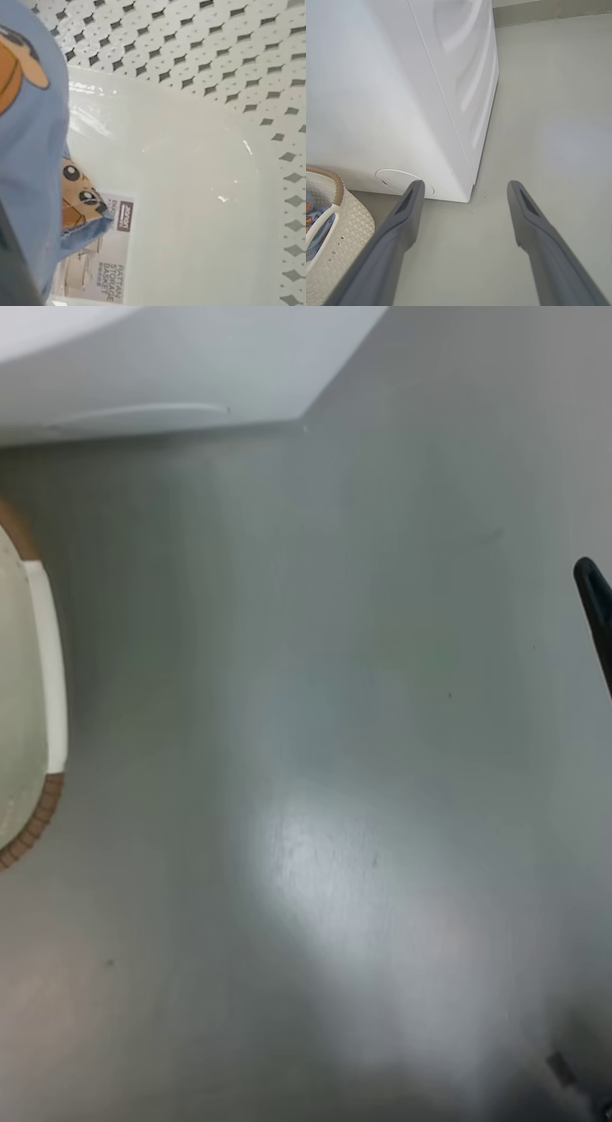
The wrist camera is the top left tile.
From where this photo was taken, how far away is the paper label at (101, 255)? 25.6 centimetres
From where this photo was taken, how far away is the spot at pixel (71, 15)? 20.5 centimetres
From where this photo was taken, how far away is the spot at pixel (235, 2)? 19.6 centimetres
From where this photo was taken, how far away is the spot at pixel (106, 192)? 26.0 centimetres
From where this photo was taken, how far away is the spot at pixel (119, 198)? 26.3 centimetres
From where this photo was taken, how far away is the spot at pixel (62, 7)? 19.7 centimetres
